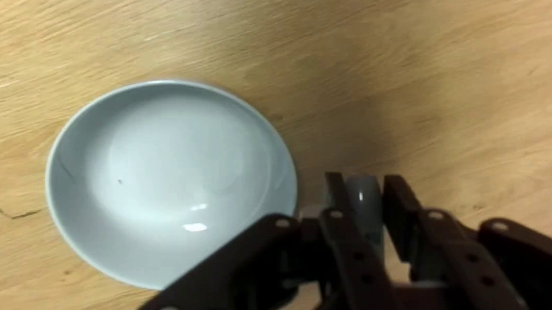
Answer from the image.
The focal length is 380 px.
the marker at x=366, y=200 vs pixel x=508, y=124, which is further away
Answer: pixel x=508, y=124
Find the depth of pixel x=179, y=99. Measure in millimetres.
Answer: roughly 316 mm
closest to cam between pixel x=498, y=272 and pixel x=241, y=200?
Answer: pixel x=498, y=272
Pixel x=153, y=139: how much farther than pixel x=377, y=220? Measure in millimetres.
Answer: roughly 171 mm
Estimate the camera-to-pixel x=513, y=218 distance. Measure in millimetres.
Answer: roughly 427 mm
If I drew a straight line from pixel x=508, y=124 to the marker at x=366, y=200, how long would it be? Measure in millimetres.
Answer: roughly 300 mm
